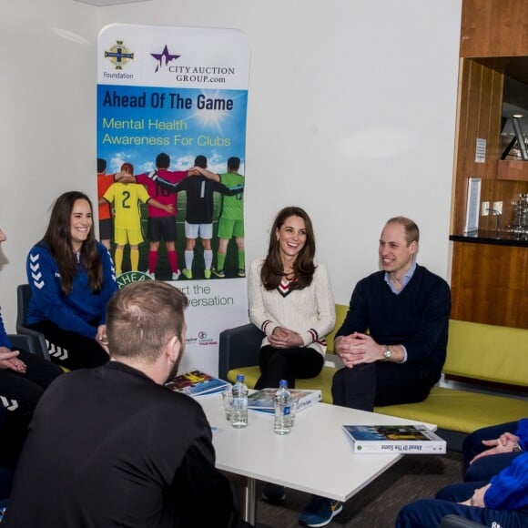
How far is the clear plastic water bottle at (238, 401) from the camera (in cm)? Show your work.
Endpoints: (240, 374), (238, 427)
True size ≈ 21.6 cm
Size in the image = √((240 - 238)² + (427 - 374)²) = 53 px
Focal length ≈ 780 px
Distance from the camera = focal length × true size / size in the image = 780 × 21.6 / 53 = 317.9 cm
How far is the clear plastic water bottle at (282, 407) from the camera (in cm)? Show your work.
Endpoints: (283, 379), (282, 434)
True size ≈ 21.8 cm
Size in the image = √((283 - 282)² + (434 - 379)²) = 55 px
Distance from the camera = focal length × true size / size in the image = 780 × 21.8 / 55 = 309.2 cm
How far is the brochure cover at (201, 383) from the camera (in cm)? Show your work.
Endpoints: (166, 384), (229, 384)
True size ≈ 30.4 cm
Size in the image = 229 - 166 = 63 px
Distance from the camera = focal length × true size / size in the image = 780 × 30.4 / 63 = 376.4 cm
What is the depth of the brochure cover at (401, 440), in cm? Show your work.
Endpoints: (348, 438), (444, 440)
True size ≈ 35.9 cm
Size in the image = √((444 - 348)² + (440 - 438)²) = 96 px
Distance from the camera = focal length × true size / size in the image = 780 × 35.9 / 96 = 291.7 cm
